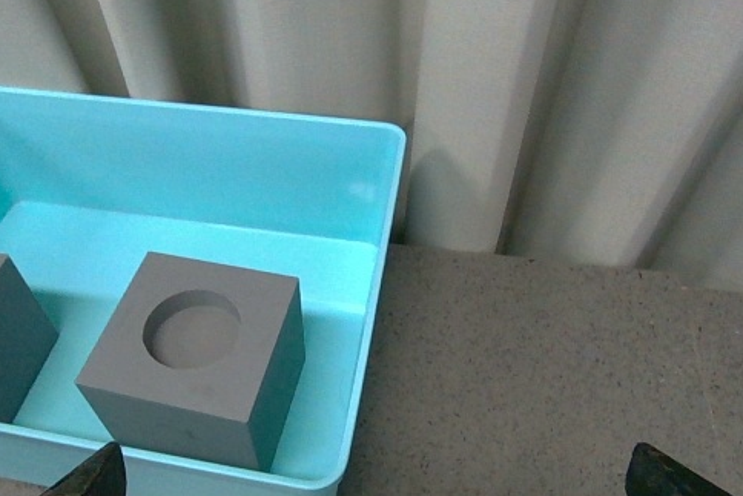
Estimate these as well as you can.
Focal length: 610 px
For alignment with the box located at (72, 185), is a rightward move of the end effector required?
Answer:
no
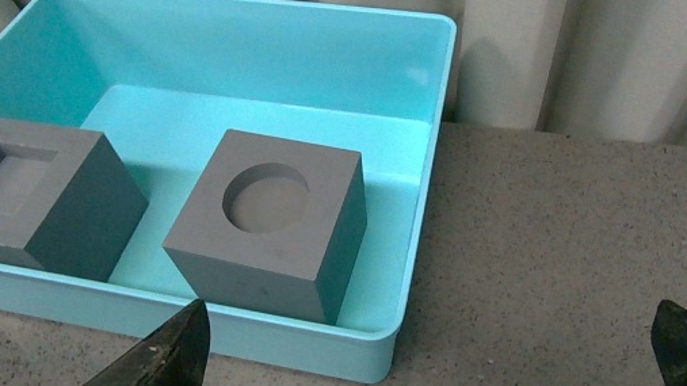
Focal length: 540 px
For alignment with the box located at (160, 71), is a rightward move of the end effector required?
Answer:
no
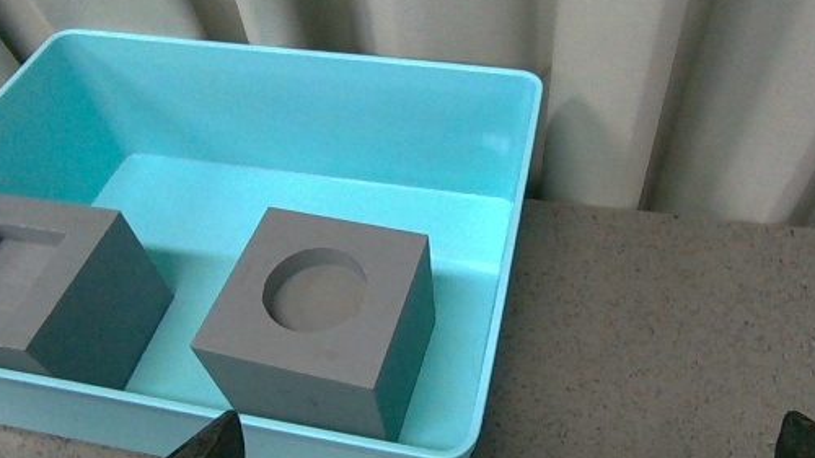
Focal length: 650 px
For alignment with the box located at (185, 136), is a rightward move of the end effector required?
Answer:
no
